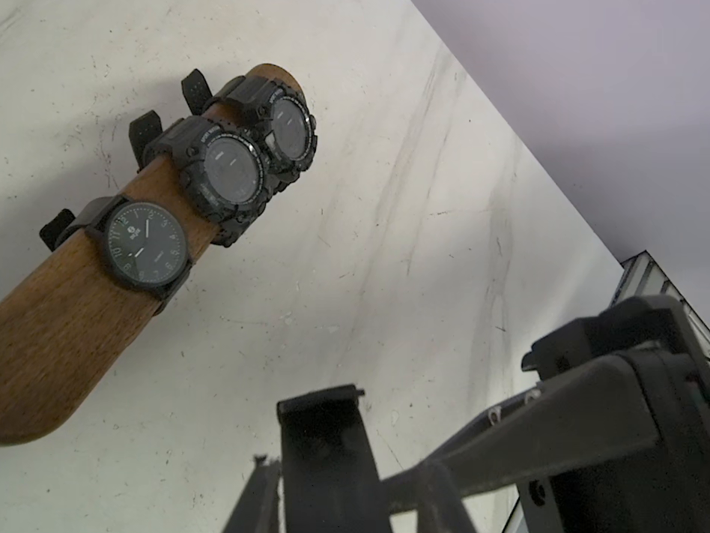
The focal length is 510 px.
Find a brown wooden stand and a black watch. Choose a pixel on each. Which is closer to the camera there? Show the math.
Brown wooden stand: at (31, 359), depth ≈ 19.9 cm
Black watch: at (141, 241), depth ≈ 23.7 cm
Compare the depths: 19.9 < 23.7
Answer: brown wooden stand
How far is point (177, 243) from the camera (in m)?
0.248
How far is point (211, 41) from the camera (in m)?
0.450
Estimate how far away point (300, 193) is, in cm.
42.2
